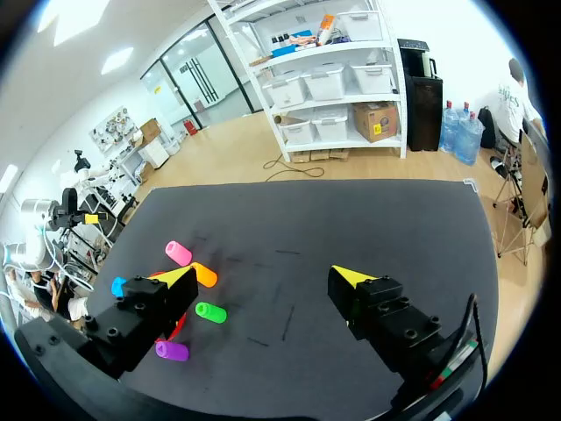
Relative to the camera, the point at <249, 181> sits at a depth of 173.4 cm.
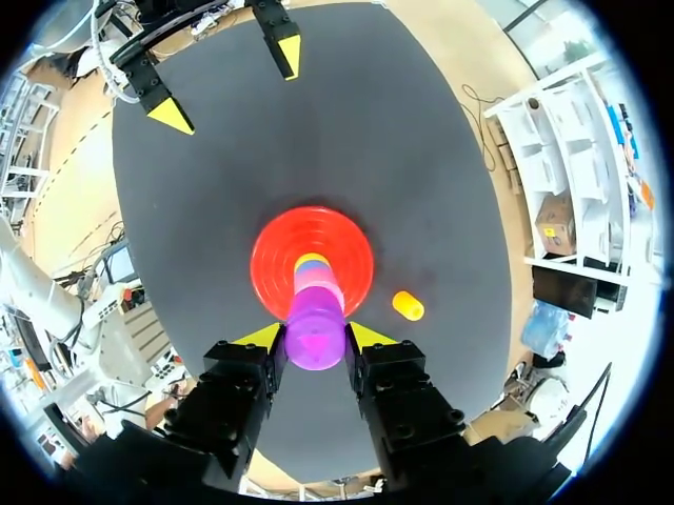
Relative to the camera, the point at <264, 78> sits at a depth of 27.5 cm.
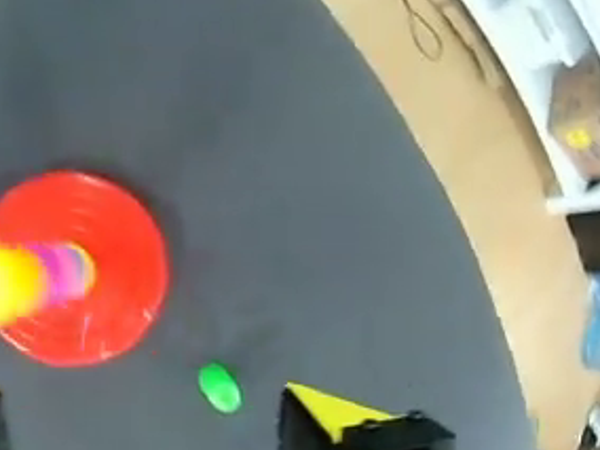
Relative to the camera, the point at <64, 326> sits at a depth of 32.5 cm.
